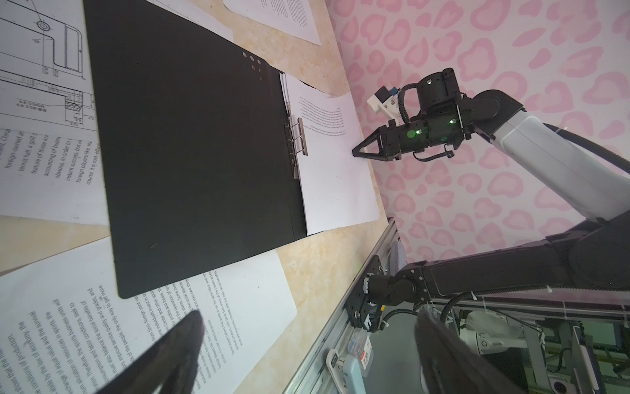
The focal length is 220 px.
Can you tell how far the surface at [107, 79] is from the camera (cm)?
22.1 centimeters.
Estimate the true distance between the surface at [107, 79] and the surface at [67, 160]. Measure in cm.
8.6 centimeters.
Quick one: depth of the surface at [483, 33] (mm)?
530 millimeters.
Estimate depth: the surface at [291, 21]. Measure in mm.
497 millimeters.
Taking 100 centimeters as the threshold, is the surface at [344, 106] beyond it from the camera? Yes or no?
No.
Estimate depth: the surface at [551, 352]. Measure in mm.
600 millimeters.
